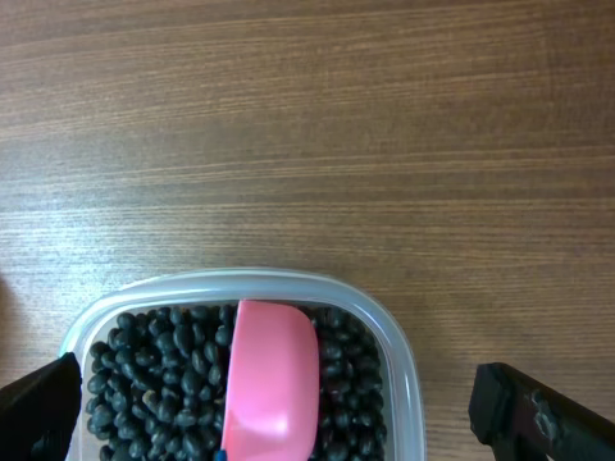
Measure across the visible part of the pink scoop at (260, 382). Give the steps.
Actual span ≈ 3.5 cm
Edges: (228, 379), (318, 388)
Span in the image = sqrt((318 - 228)^2 + (388 - 379)^2) = 90 px
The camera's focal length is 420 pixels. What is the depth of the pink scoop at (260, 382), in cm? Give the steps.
Depth = focal length * actual span / span in the image = 420 * 3.5 / 90 = 16.3 cm
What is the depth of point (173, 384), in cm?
19.0
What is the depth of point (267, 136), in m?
0.26
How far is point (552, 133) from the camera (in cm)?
22.6
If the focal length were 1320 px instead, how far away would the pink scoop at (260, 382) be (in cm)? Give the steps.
Depth = focal length * actual span / span in the image = 1320 * 3.5 / 90 = 51.3 cm
